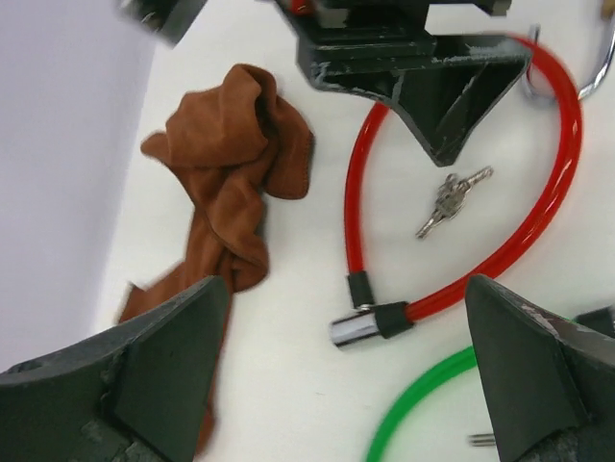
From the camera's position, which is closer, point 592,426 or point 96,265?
point 592,426

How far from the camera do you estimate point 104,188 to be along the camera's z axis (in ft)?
2.012

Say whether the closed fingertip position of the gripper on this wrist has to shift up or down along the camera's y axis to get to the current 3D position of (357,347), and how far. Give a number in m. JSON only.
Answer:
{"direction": "down", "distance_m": 0.070}

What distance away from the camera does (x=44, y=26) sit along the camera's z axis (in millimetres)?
563

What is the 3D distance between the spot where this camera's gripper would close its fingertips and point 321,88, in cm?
7.2

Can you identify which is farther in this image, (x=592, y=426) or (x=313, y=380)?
(x=313, y=380)

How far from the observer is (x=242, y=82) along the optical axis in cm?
37.4

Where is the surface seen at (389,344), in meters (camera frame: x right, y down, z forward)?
(0.060, 0.082, 0.297)

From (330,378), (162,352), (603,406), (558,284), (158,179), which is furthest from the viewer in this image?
(158,179)

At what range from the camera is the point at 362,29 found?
0.151m

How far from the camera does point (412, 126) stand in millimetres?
198

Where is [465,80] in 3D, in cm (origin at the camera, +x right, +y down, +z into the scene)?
(7.2, -6.8, 18.2)

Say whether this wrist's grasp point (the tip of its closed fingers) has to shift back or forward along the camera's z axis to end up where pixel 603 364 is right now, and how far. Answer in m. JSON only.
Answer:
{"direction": "back", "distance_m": 0.082}

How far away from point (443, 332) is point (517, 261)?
6.8cm

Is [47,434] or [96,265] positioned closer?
[47,434]

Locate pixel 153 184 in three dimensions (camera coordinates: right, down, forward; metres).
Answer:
(-0.195, -0.060, 0.555)

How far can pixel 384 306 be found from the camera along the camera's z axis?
28.5 cm

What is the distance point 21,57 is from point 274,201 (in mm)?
390

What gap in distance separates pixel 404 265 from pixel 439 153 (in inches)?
4.21

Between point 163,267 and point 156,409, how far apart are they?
0.420 meters

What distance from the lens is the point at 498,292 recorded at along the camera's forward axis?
0.116m

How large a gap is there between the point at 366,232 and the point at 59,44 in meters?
0.505

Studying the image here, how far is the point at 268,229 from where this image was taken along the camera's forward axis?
403mm

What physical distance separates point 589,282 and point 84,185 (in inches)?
23.61

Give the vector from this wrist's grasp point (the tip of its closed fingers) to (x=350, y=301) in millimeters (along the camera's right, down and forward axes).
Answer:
(20, 37, 178)

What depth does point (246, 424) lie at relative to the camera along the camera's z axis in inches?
14.45

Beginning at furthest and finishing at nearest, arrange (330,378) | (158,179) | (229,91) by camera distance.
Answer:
(158,179) > (229,91) > (330,378)
